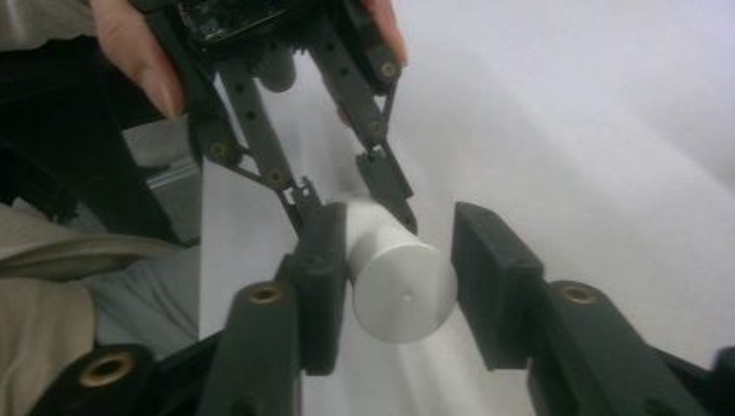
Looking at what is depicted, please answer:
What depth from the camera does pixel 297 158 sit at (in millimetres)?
239

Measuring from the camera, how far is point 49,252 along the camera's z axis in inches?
10.95

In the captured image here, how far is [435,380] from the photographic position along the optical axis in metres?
0.144

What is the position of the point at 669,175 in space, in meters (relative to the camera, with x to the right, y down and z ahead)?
(0.144, -0.015, 0.177)

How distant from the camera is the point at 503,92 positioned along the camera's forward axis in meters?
0.238

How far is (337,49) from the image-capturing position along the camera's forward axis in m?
0.138

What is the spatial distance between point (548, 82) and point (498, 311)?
21.4cm

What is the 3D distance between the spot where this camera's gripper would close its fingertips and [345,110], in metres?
0.055

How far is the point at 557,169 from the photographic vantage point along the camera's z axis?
0.634 ft

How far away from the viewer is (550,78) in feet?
0.780

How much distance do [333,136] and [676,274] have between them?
0.189 m

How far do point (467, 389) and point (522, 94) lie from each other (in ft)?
0.583

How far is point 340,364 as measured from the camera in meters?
0.155

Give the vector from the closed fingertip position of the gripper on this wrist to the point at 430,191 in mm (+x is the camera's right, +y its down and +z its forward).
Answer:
(25, -15, 89)

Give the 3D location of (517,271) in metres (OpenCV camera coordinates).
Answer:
(0.026, 0.011, 0.066)

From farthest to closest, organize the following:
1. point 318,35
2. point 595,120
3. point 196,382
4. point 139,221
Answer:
point 139,221, point 595,120, point 318,35, point 196,382

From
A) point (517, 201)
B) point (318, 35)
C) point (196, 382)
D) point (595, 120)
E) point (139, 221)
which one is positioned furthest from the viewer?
point (139, 221)

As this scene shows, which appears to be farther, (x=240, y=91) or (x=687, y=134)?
(x=687, y=134)

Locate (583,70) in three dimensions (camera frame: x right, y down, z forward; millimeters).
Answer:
(137, -87, 236)

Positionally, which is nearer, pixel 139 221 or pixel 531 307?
pixel 531 307

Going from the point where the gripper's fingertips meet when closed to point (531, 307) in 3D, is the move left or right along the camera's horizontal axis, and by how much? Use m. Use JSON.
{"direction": "right", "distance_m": 0.021}

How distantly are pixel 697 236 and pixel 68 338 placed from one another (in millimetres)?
357

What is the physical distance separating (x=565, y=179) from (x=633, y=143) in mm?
43

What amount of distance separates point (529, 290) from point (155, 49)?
0.441 feet

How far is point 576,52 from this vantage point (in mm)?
248

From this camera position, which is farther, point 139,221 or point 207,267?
point 139,221

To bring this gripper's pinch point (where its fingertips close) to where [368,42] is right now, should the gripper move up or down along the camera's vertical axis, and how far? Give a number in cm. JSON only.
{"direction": "up", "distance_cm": 6.7}
